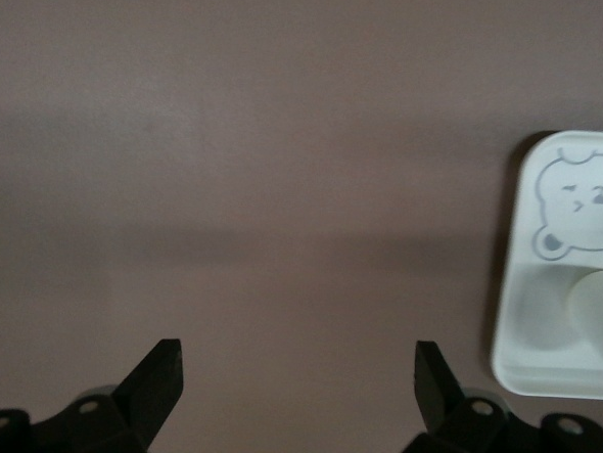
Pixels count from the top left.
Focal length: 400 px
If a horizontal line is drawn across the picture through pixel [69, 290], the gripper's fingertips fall below it.
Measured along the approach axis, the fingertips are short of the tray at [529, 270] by 16 cm.
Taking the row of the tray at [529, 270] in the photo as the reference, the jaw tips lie below it.
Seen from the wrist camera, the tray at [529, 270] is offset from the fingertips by 18 cm to the right.
